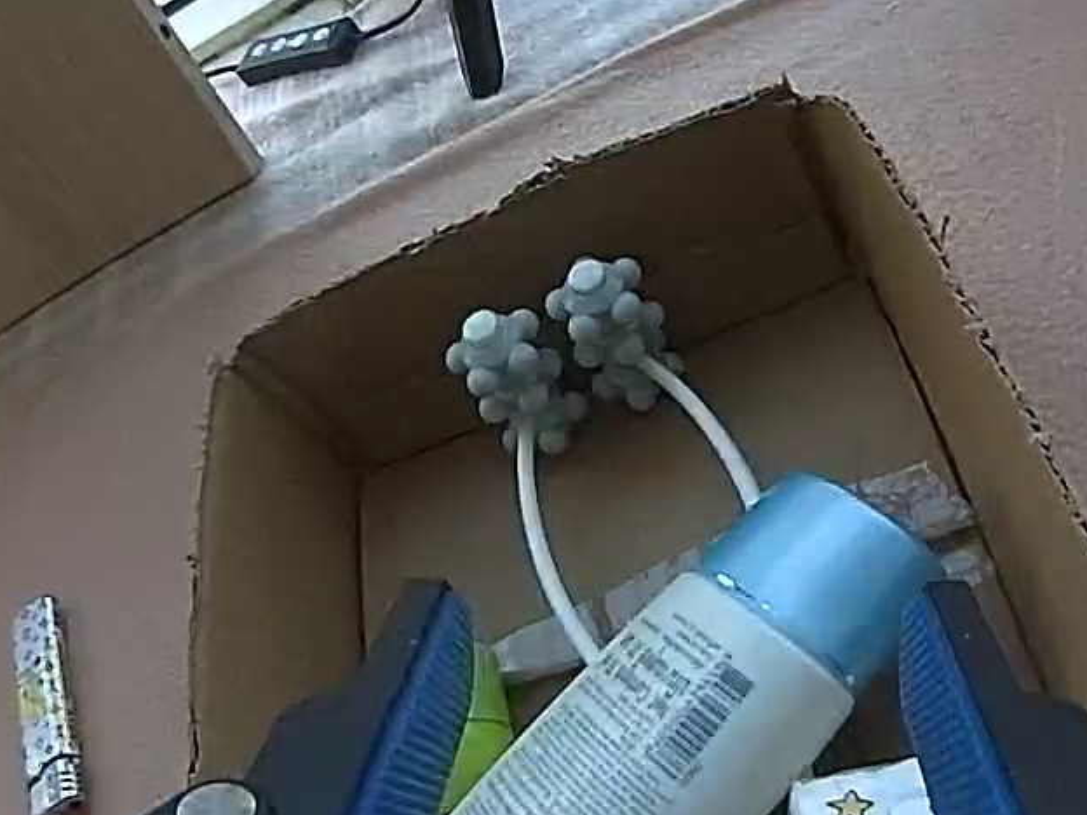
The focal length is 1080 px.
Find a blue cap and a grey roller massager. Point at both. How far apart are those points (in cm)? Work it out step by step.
Blue cap: pixel (828, 570), depth: about 18.4 cm
Grey roller massager: pixel (610, 314), depth: about 24.4 cm
Offset in the image plane: about 6.2 cm
Depth offset = 24.4 - 18.4 = 6.0 cm
Distance = sqrt(offset in the image plane^2 + depth offset^2) = sqrt(6.2^2 + 6.0^2) = 8.6 cm
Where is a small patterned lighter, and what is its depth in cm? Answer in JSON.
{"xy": [51, 707], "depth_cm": 28.3}
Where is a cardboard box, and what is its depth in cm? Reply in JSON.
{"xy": [1026, 457], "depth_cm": 17.2}
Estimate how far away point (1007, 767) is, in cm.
7.9
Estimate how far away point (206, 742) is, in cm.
19.4
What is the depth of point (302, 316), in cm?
25.8
